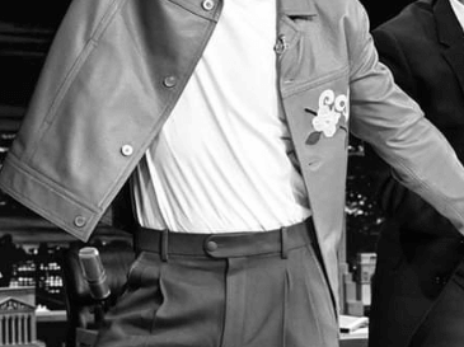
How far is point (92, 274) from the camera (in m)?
7.484
